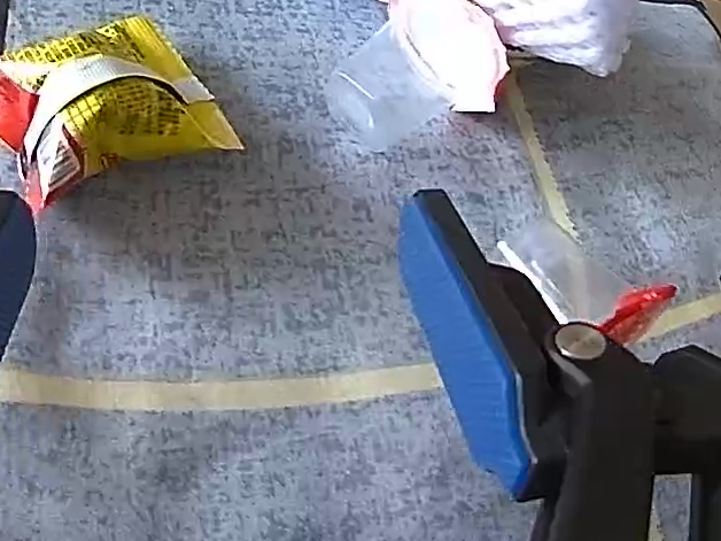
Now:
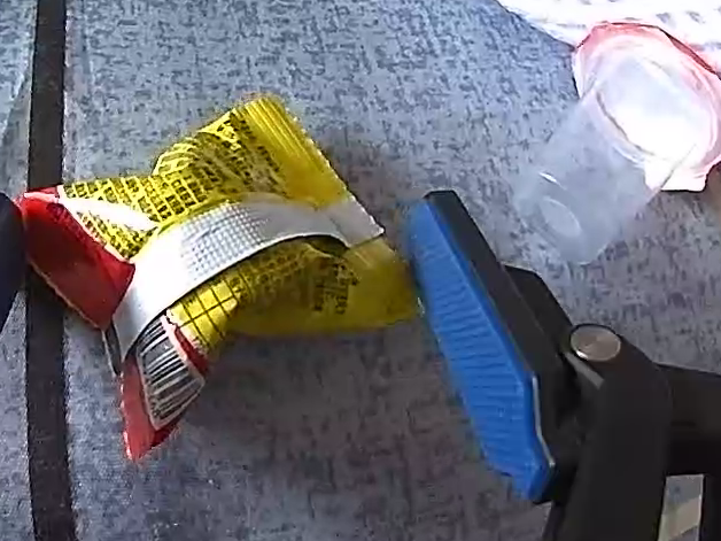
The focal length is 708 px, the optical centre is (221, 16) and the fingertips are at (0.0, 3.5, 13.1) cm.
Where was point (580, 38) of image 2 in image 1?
out of view
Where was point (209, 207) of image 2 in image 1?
[88, 55]
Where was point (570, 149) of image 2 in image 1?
[371, 68]
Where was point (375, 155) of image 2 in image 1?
[224, 66]
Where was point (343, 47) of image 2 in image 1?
out of view
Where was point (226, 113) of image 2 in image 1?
[113, 23]
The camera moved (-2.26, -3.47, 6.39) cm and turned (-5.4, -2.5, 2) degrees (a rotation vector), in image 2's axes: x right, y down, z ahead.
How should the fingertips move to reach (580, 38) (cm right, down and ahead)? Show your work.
Match in image 1: out of view, so can't triangulate
Estimated depth ≈ 15.3 cm
Right of the camera ≈ 8.5 cm
Down from the camera ≈ 0.5 cm
From the fingertips = (right, down, depth) - fingertips = (8.5, 0.5, 15.3) - (0.0, 3.5, 13.1) = (8.5, -3.0, 2.2) cm
Would closing now pinch that exact spot? no
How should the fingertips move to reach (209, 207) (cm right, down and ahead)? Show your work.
Match in image 1: (88, 55)
Lens distortion: small
Without the rotation = (88, 55) rotated by (5.4, 2.5, -2) degrees = (120, -8)
Shift in y = -8 - 207 = -215 px
Pixels from centre = -8 - 16 = -24 px
Depth = (focal length · move down - pixels from centre · move ahead) / shift = (708 · (-3.47) - (-24) · 6.39) / (-215) = (-2456.76 - (-153.36)) / (-215) = -2303.4 / (-215) = 10.7 cm
Right of the camera = (x - centre x) · depth / focal length = (209 - 221) · 10.7 / 708 = -0.2 cm
Down from the camera = (y - centre y) · depth / focal length = (207 - 16) · 10.7 / 708 = 2.9 cm
From the fingertips = (right, down, depth) - fingertips = (-0.2, 2.9, 10.7) - (0.0, 3.5, 13.1) = (-0.2, -0.6, -2.4) cm
Would closing now pinch that exact spot? maybe
